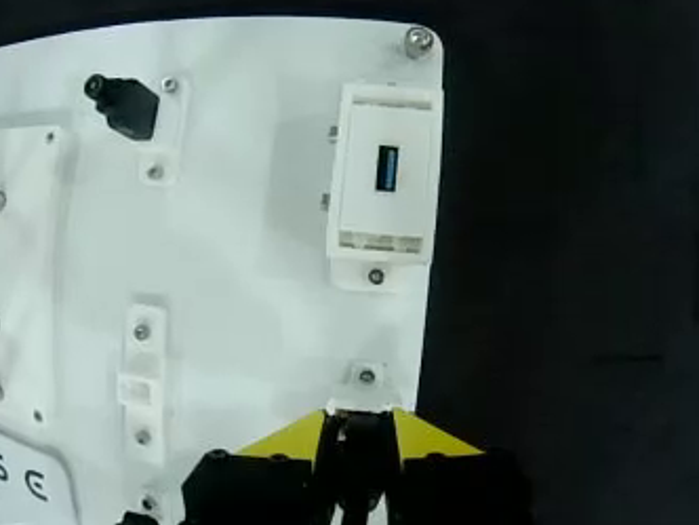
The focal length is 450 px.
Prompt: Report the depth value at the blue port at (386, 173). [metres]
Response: 0.118 metres or so.

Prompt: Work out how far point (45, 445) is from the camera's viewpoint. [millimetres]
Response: Roughly 146 millimetres from the viewpoint.

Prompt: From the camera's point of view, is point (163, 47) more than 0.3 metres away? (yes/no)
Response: no

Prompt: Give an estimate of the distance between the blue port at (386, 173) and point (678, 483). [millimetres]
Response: About 185 millimetres.

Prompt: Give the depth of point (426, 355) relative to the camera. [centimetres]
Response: That's 14.5 centimetres.

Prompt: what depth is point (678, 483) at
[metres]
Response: 0.140 metres or so.

